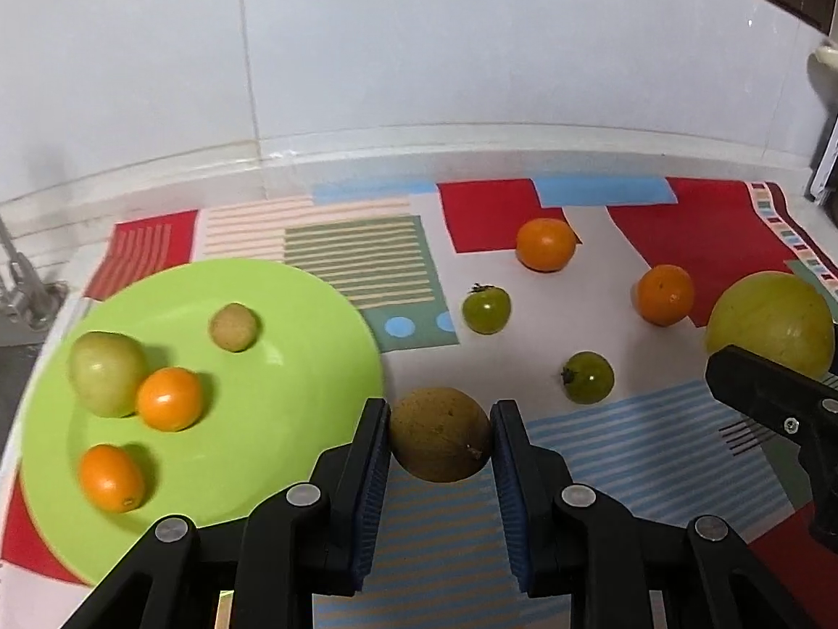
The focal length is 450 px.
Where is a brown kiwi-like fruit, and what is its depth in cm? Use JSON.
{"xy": [438, 433], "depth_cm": 10.5}
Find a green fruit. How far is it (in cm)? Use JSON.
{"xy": [104, 364], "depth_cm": 17.7}
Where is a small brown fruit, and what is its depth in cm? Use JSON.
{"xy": [233, 328], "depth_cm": 23.0}
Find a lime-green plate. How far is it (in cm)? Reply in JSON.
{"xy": [290, 397], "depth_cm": 21.9}
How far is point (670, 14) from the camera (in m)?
0.316
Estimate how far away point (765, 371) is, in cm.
10.6
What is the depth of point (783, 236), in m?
0.387
